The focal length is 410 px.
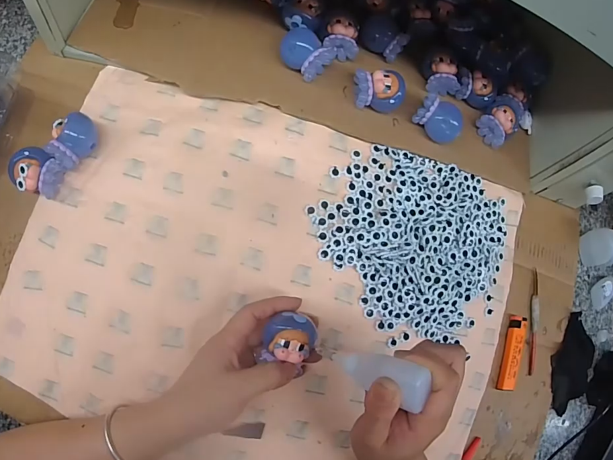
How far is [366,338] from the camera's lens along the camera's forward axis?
36.6cm

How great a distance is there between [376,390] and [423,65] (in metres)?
0.341

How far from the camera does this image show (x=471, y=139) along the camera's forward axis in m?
0.419

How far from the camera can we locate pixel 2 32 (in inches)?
13.01

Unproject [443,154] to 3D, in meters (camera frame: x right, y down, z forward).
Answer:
(0.149, -0.075, 0.412)

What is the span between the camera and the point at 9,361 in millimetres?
277

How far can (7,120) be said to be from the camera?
31.1 centimetres

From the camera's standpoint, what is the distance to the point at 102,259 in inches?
12.50

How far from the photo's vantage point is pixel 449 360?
0.238m

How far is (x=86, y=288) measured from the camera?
12.16 inches

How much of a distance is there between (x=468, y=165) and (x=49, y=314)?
1.445ft

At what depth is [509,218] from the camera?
16.73 inches

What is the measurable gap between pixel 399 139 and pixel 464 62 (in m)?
0.128

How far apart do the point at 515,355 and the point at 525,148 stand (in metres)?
0.231

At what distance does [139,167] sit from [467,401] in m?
0.404

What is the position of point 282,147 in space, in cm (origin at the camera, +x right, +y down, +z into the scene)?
(-2.1, -7.7, 37.8)

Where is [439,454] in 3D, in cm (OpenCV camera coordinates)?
(15.4, 23.4, 36.7)

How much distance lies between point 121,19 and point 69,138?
153mm
